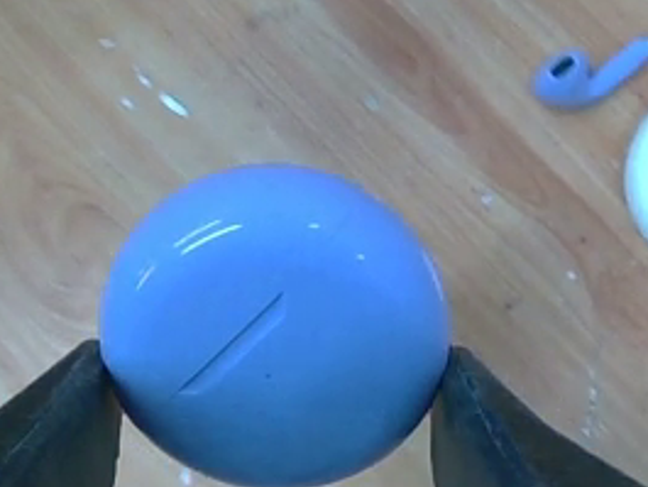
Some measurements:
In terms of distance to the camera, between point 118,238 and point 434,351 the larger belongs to point 118,238.
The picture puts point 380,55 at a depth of 256 mm.
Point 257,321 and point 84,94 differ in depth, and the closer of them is point 257,321.
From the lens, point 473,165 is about 251 mm away.
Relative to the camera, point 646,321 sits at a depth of 243 mm.
